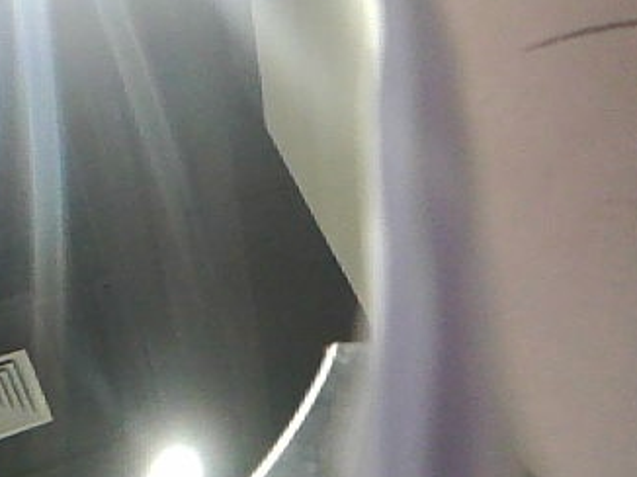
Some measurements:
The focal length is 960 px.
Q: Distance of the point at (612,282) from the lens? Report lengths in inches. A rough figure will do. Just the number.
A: 4
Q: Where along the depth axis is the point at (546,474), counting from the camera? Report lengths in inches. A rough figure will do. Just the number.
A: 5
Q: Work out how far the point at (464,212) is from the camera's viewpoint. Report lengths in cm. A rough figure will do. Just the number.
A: 13
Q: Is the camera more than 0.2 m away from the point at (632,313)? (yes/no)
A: no
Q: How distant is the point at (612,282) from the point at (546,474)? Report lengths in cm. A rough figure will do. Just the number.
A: 4
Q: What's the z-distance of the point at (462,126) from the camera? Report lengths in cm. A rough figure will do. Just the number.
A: 12
